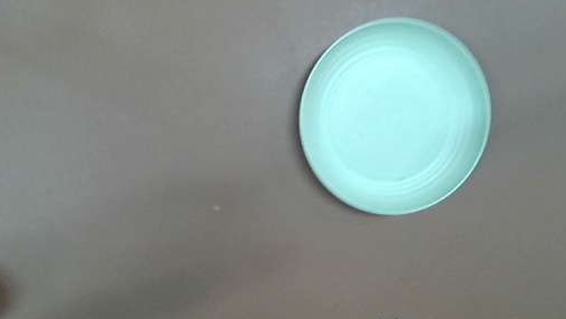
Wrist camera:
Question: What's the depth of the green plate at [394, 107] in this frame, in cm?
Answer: 51.6 cm

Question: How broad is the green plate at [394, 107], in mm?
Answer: 223 mm

